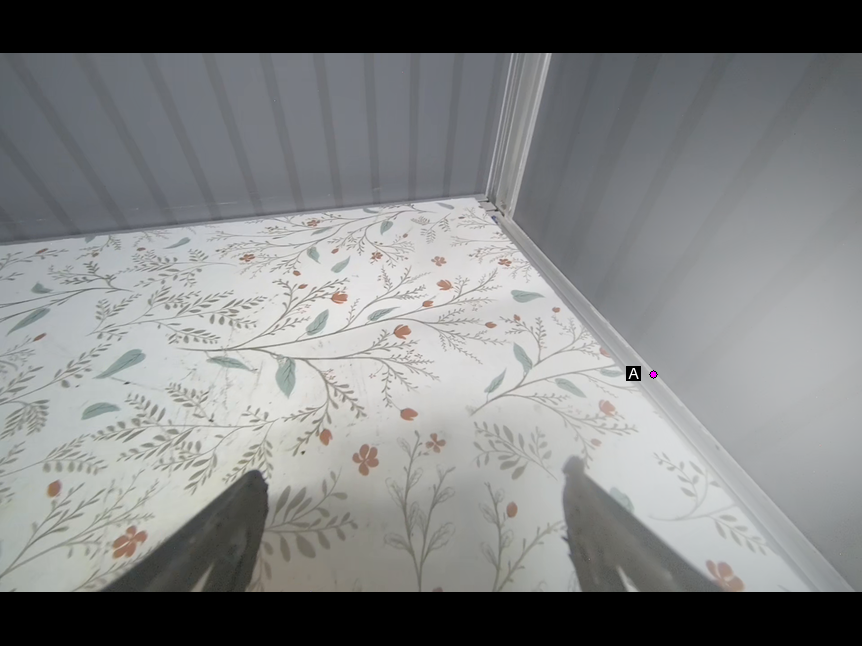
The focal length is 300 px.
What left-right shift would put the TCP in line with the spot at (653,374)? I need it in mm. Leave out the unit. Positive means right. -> 212
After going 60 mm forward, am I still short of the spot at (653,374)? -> yes
